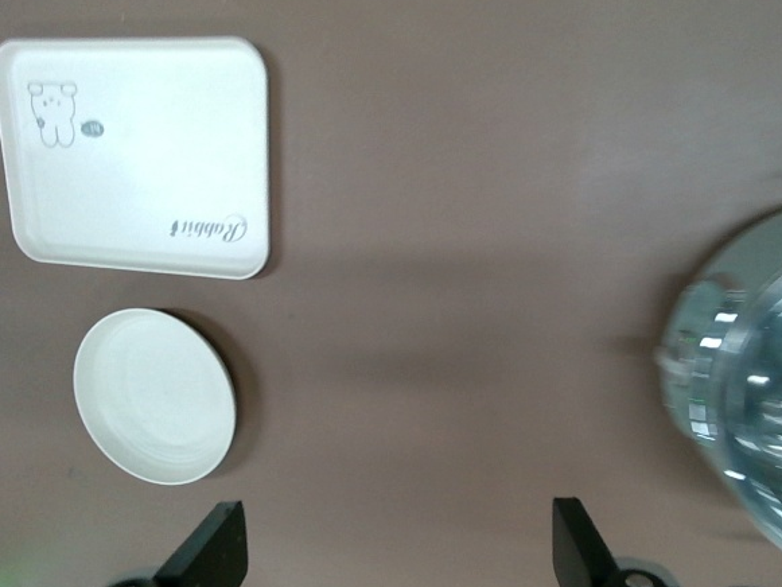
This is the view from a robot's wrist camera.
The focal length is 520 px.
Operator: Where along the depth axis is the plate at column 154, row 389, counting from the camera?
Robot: I'd say 0.587 m.
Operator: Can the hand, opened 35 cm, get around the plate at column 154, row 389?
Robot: Yes
